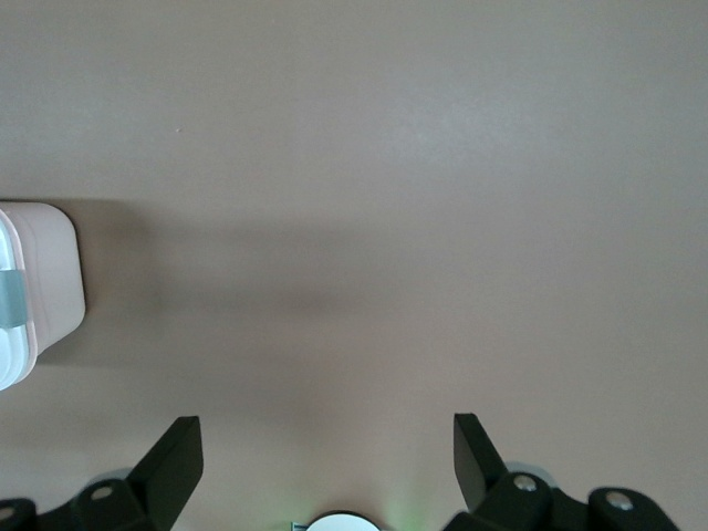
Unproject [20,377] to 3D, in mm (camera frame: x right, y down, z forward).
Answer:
(-407, 134, 512)

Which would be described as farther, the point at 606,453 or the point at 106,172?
the point at 606,453

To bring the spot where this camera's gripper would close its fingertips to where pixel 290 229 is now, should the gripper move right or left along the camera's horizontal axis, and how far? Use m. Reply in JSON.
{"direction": "left", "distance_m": 0.081}

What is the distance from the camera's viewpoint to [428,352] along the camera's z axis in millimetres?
623

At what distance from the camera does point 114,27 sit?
54.9cm

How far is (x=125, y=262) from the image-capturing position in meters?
0.62

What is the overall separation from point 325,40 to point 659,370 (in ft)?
2.11

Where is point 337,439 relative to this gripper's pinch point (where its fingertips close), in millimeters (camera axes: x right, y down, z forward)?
(-19, 209, 500)

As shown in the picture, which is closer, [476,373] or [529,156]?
[529,156]

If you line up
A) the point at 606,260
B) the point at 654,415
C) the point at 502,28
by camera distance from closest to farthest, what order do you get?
the point at 502,28 < the point at 606,260 < the point at 654,415

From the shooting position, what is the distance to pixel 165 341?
64.5cm

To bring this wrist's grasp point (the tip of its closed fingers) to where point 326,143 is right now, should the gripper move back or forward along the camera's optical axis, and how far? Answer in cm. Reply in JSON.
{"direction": "forward", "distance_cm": 40.1}

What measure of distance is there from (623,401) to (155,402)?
70.9 centimetres

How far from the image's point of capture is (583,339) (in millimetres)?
603

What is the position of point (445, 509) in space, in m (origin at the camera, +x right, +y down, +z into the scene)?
(0.142, 0.389, 0.681)

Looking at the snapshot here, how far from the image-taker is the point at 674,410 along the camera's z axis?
0.62 m

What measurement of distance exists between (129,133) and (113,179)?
0.07 metres

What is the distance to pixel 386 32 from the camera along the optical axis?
530 mm

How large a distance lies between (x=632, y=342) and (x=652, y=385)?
2.97 inches

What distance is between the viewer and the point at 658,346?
23.56 inches

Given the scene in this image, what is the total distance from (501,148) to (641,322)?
31.4 centimetres

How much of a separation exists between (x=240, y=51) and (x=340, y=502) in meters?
0.69

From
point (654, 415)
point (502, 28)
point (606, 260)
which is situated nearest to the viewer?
point (502, 28)

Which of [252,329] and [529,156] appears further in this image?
[252,329]

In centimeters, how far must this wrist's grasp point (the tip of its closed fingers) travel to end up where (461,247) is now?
45.7

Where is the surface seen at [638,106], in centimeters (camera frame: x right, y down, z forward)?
(35.3, -20.1, 53.1)

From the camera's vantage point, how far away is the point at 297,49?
541mm
